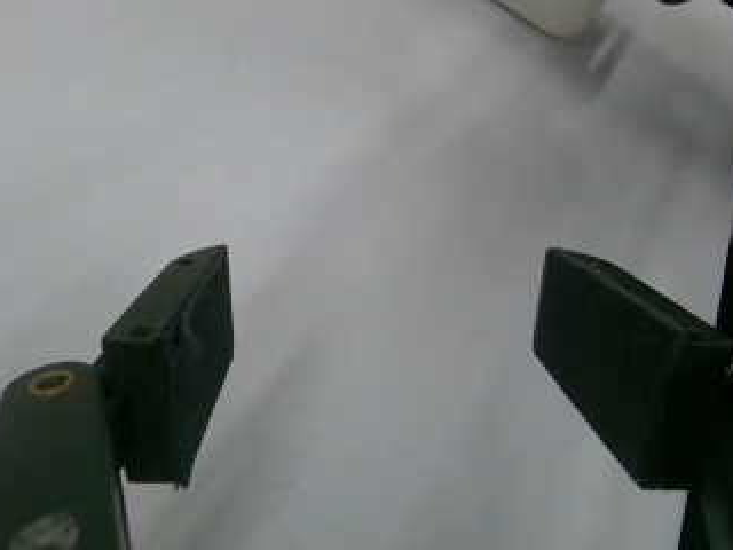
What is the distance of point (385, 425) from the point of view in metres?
0.165

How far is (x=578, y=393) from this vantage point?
0.097 meters

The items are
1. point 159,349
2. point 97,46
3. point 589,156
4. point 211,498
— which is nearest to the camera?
point 159,349

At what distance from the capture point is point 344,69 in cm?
24.7

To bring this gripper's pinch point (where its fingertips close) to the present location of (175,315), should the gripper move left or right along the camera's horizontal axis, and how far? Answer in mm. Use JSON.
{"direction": "left", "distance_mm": 31}

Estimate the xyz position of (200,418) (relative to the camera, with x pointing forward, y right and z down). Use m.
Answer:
(0.081, -0.028, 0.024)

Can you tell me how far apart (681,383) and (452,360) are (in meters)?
0.112

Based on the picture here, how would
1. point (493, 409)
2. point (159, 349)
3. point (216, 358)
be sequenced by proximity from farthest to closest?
point (493, 409), point (216, 358), point (159, 349)

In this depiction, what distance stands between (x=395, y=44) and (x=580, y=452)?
0.709ft

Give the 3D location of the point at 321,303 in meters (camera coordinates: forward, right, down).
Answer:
(0.178, -0.016, 0.010)

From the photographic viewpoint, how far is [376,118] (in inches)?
9.32

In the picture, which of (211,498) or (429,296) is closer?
(211,498)

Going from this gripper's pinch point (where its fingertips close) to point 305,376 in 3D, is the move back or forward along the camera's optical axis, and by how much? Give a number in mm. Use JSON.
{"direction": "forward", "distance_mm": 51}

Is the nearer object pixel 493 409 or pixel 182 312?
pixel 182 312

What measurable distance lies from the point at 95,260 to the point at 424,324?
4.64 inches

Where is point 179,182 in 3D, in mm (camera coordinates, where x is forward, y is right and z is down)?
(184, -71, -35)

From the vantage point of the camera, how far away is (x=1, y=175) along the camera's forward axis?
0.162 m

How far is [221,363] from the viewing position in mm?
93

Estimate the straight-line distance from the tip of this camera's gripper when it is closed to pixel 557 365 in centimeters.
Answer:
4.1

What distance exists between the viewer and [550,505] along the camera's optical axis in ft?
0.559

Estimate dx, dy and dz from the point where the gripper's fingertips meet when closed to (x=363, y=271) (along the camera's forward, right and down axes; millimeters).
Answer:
(79, -4, -3)

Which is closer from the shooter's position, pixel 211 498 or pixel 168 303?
pixel 168 303

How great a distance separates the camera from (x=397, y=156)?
228mm

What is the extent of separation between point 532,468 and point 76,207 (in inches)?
7.15

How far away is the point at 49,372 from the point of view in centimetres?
6.8

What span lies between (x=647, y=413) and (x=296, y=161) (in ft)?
0.534

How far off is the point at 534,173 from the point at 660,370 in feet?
0.632
